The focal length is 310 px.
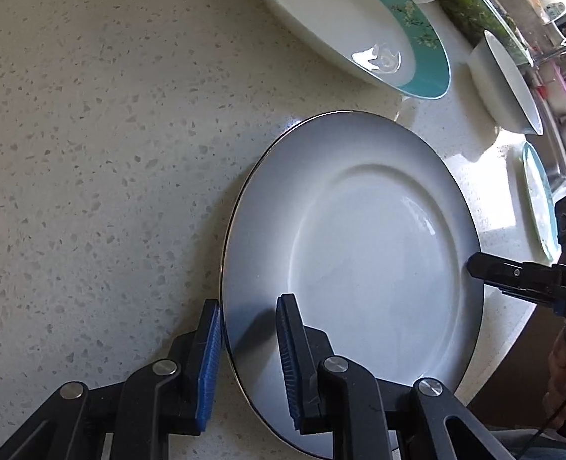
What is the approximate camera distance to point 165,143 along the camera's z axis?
0.406 feet

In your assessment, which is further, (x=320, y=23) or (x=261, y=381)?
(x=320, y=23)

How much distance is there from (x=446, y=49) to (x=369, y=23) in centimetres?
16.4

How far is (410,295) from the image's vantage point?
0.162 m

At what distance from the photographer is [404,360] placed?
15.3 cm

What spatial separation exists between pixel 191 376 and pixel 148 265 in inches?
2.27

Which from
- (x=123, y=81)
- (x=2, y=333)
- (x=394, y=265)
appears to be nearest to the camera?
(x=2, y=333)

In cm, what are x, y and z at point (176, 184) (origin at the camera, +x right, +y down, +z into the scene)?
(-4.5, -1.9, 12.4)

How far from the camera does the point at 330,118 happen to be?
5.83 inches

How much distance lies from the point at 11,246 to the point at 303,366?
118mm

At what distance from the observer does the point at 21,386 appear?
0.078 metres

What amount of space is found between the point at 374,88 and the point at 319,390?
0.664 feet

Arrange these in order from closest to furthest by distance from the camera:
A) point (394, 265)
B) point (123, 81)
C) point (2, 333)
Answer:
1. point (2, 333)
2. point (123, 81)
3. point (394, 265)

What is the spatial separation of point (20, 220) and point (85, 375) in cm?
6.8

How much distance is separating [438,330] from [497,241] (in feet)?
0.534

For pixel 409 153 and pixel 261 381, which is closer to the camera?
pixel 261 381

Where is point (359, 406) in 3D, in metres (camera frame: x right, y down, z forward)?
(0.018, 0.038, 0.059)

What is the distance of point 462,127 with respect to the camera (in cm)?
26.7

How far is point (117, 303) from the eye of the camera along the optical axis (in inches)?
4.16

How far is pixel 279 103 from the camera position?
0.155 m

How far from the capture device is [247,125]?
5.65 inches

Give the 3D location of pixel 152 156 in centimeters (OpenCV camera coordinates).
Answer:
(-5.5, -3.2, 12.0)

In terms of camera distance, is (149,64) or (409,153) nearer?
(149,64)
